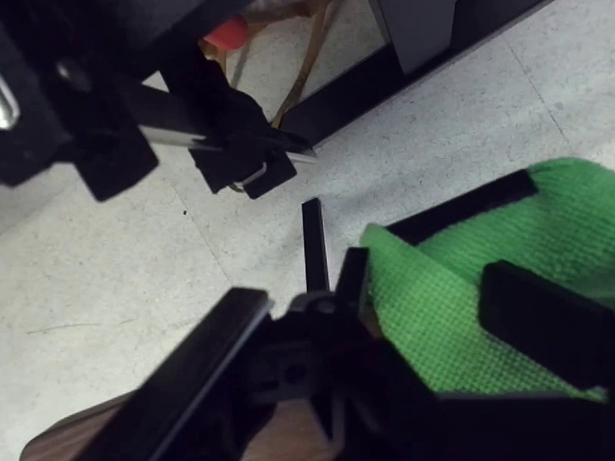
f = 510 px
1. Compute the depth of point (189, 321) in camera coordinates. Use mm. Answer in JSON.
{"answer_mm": 948}
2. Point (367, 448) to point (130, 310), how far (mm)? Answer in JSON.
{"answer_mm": 963}
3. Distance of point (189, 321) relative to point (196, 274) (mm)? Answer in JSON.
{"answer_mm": 90}
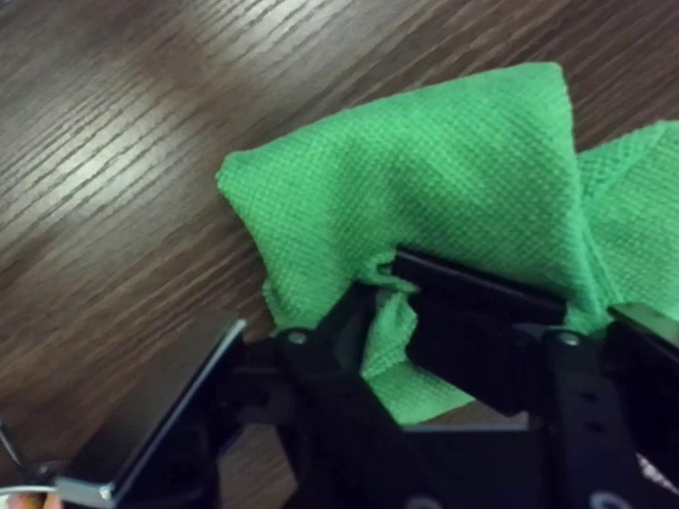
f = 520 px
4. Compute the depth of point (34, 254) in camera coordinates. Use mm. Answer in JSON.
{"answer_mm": 162}
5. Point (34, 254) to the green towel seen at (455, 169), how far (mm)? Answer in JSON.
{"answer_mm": 133}
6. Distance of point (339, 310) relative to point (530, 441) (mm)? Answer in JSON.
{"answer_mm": 61}
